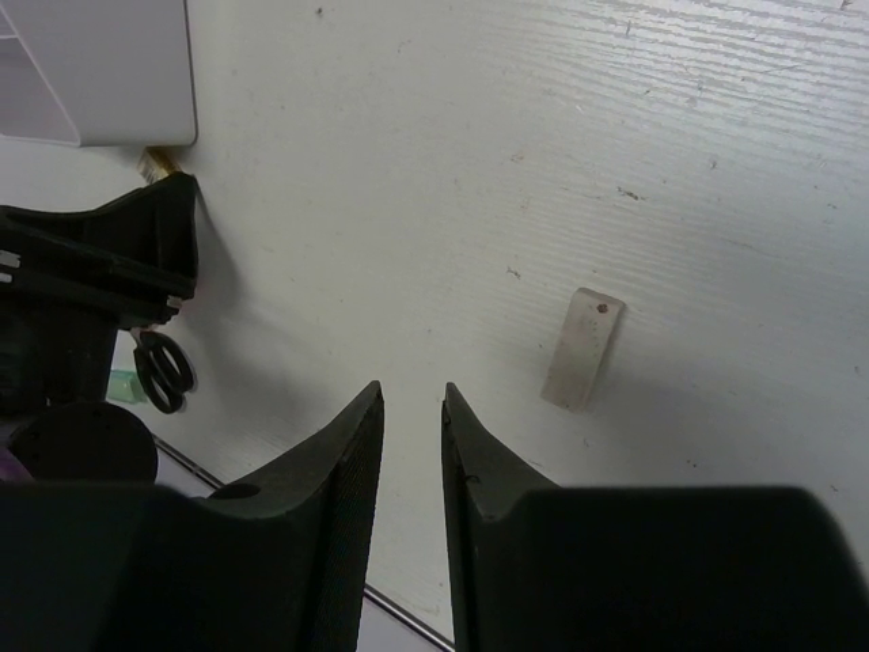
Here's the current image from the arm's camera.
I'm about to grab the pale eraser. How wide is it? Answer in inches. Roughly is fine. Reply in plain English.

Approximately 1 in.

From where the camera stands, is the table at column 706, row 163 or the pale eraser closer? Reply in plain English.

The table, it seems.

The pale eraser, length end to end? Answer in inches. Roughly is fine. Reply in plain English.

It measures roughly 2 in.

